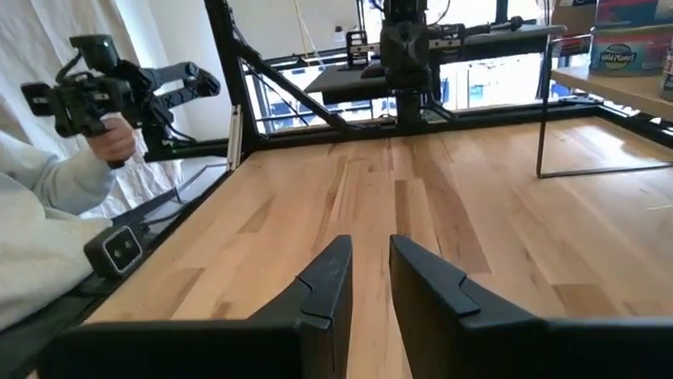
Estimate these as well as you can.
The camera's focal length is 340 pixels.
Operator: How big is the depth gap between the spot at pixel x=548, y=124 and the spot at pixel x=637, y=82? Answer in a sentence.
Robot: Seen from the camera, the spot at pixel x=548, y=124 lies further off than the spot at pixel x=637, y=82 by about 36 cm.
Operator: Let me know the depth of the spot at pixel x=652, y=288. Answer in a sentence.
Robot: From where the picture was taken, the spot at pixel x=652, y=288 is about 28 cm away.
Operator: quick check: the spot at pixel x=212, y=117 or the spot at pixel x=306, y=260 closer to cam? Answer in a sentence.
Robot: Between the spot at pixel x=212, y=117 and the spot at pixel x=306, y=260, the lens is nearest to the spot at pixel x=306, y=260.
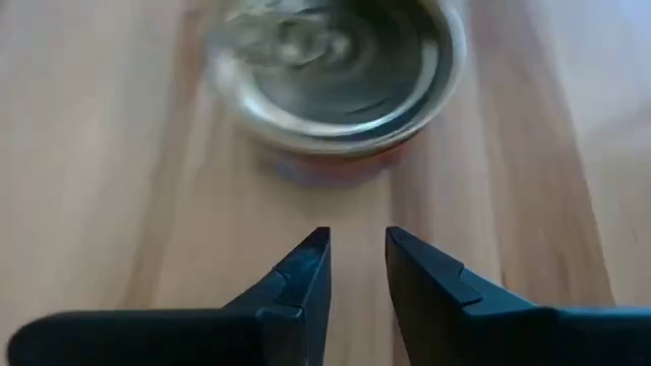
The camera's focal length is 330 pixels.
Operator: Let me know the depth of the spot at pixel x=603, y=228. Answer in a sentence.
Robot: From where the picture was taken, the spot at pixel x=603, y=228 is about 14 cm away.
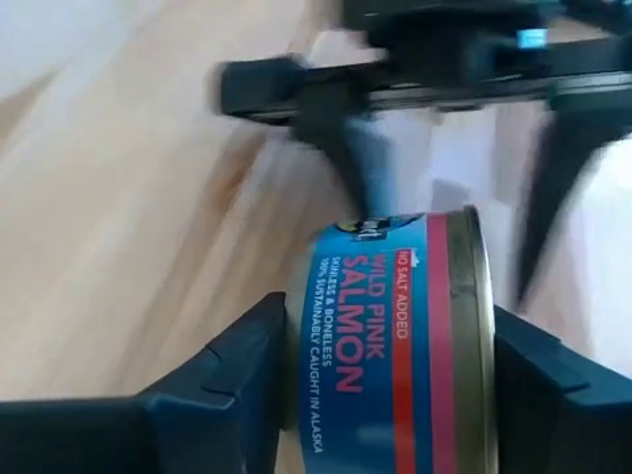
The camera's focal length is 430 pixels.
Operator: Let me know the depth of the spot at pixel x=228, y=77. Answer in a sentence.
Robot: From where the picture was taken, the spot at pixel x=228, y=77 is about 16 cm away.
